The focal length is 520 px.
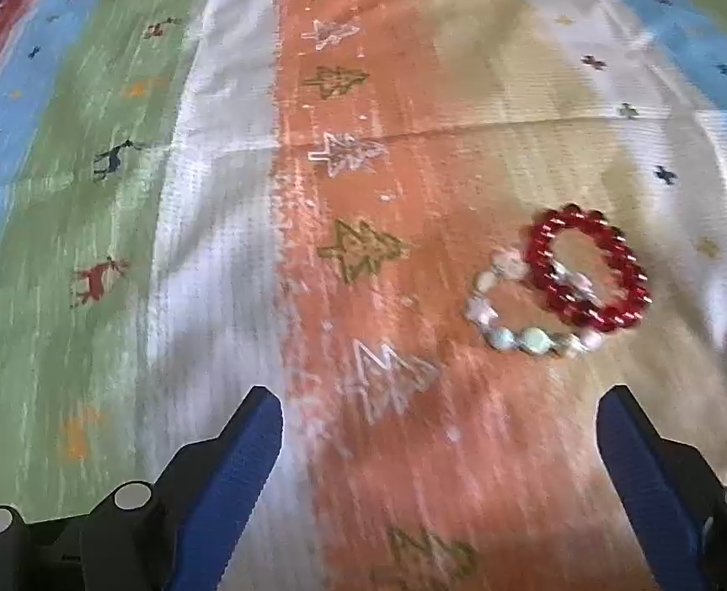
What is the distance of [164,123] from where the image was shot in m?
0.301

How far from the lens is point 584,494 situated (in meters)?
0.189

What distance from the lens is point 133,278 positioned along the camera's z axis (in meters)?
0.244

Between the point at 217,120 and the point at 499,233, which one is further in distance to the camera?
the point at 217,120

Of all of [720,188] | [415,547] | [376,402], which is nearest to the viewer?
[415,547]

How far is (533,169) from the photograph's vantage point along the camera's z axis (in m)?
0.277

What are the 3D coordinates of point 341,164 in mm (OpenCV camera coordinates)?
(-13, -72, 282)

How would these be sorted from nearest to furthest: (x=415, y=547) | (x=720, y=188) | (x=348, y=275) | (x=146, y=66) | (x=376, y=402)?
(x=415, y=547) → (x=376, y=402) → (x=348, y=275) → (x=720, y=188) → (x=146, y=66)

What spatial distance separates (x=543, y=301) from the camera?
0.234m

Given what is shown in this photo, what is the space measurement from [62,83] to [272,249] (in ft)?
0.821

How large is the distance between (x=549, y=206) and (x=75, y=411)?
0.262m

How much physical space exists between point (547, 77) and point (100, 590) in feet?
1.188

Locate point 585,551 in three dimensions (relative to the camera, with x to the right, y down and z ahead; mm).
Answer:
(85, 105, 177)

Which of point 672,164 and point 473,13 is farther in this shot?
point 473,13

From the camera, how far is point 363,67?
326mm

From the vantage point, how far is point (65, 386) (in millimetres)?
215

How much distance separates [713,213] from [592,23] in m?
0.208

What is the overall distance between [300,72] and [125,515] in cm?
31.3

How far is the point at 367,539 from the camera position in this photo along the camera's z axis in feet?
0.603

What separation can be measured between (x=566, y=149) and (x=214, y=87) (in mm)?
233

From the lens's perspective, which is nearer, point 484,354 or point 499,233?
point 484,354

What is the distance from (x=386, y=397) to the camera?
214 millimetres

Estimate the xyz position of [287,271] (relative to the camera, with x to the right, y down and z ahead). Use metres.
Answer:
(-0.036, -0.011, 0.246)
